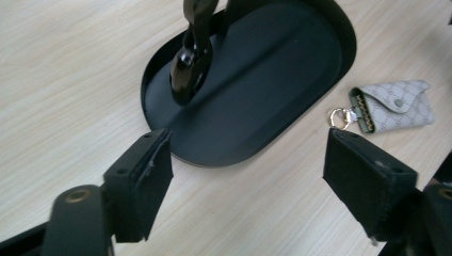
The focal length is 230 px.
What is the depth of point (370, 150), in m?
0.079
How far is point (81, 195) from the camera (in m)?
0.065
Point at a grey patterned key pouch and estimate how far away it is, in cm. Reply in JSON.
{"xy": [389, 104], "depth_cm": 28.9}
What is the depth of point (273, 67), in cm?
29.8
